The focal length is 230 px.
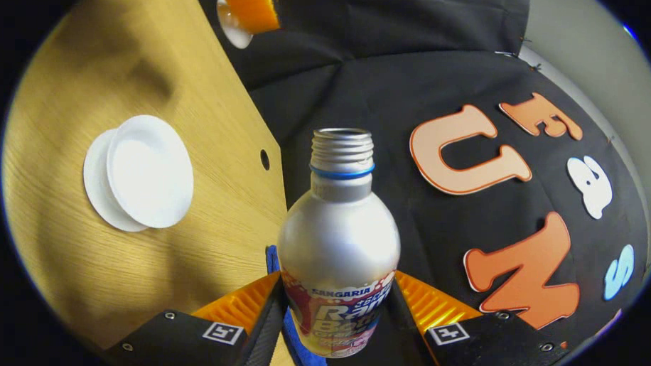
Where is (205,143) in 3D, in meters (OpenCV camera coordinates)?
(-0.182, -0.066, 0.303)

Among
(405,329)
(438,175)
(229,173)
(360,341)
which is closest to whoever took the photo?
(405,329)

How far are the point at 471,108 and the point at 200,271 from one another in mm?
806

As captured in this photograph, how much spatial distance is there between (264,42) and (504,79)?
37.71 inches

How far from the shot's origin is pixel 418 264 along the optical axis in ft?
1.39

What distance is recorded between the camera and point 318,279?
86 mm

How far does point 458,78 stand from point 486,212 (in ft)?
1.89

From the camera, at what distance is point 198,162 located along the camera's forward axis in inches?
10.72

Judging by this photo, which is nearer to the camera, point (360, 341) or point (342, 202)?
point (342, 202)

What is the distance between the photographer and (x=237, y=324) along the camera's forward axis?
0.253 feet

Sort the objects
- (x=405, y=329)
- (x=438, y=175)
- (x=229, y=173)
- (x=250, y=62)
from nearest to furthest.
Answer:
(x=405, y=329) → (x=229, y=173) → (x=438, y=175) → (x=250, y=62)

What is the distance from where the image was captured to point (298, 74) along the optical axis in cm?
69.7

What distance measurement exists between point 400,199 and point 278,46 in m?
0.64

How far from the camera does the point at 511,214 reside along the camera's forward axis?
398 mm

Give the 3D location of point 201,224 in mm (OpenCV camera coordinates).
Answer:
(-144, 55, 232)

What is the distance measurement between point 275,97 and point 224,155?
1.459 ft

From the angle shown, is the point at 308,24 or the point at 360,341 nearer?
the point at 360,341

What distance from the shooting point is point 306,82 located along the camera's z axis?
0.70m

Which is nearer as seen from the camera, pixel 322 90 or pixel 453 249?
pixel 453 249

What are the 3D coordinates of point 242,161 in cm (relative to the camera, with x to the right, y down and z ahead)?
(-16.0, -4.6, 41.6)

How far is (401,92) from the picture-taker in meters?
0.66

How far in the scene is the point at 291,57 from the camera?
0.64m

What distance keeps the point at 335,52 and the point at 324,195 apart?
30.08 inches
